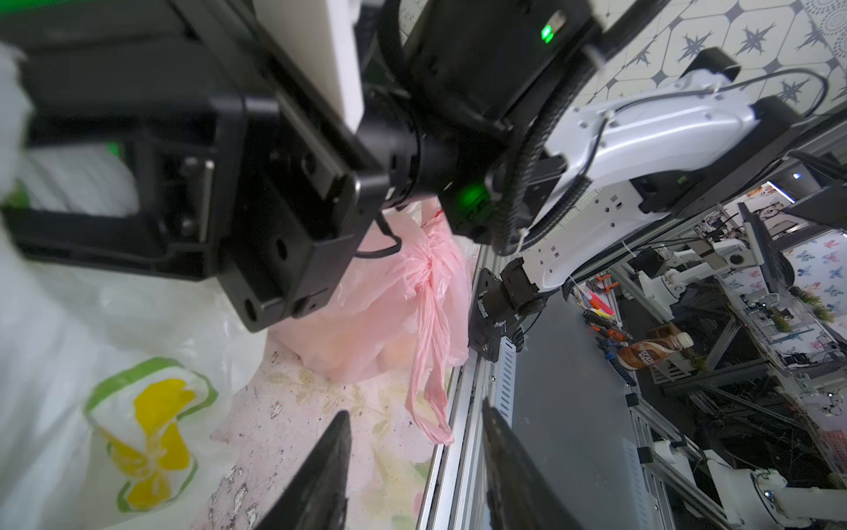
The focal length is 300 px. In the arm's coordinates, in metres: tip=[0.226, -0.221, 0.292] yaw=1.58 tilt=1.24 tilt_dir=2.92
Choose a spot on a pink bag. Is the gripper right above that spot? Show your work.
Pink bag: pixel (380, 302)
Going straight down, the gripper lands at: (255, 493)
Gap right in the picture: about 0.042 m
Gap up in the picture: about 0.127 m
Picture right, in the arm's axes = (cos(yaw), sin(yaw)) = (cos(1.58), sin(1.58)) = (-0.009, 1.000)
Picture up, in the arm's axes = (-sin(yaw), cos(yaw)) = (-1.000, -0.009)
Move = gap right * picture right + gap up * picture up = 0.042 * (-0.009, 1.000) + 0.127 * (-1.000, -0.009) = (-0.127, 0.041) m
Goal = tip + move = (0.226, -0.221) + (-0.127, 0.041) = (0.099, -0.180) m
Distance to move = sqrt((-0.127)^2 + 0.041^2) = 0.133 m
Lined up (within 0.02 m)? 0.133 >= 0.02, so no
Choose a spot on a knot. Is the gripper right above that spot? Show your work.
Knot: pixel (427, 264)
Going straight down, the gripper lands at: (255, 493)
Gap right in the picture: about 0.068 m
Gap up in the picture: about 0.152 m
Picture right, in the arm's axes = (cos(yaw), sin(yaw)) = (cos(1.58), sin(1.58)) = (-0.009, 1.000)
Picture up, in the arm's axes = (-sin(yaw), cos(yaw)) = (-1.000, -0.009)
Move = gap right * picture right + gap up * picture up = 0.068 * (-0.009, 1.000) + 0.152 * (-1.000, -0.009) = (-0.153, 0.067) m
Goal = tip + move = (0.226, -0.221) + (-0.153, 0.067) = (0.073, -0.154) m
Distance to move = sqrt((-0.153)^2 + 0.067^2) = 0.167 m
Lined up (within 0.02 m)? 0.167 >= 0.02, so no
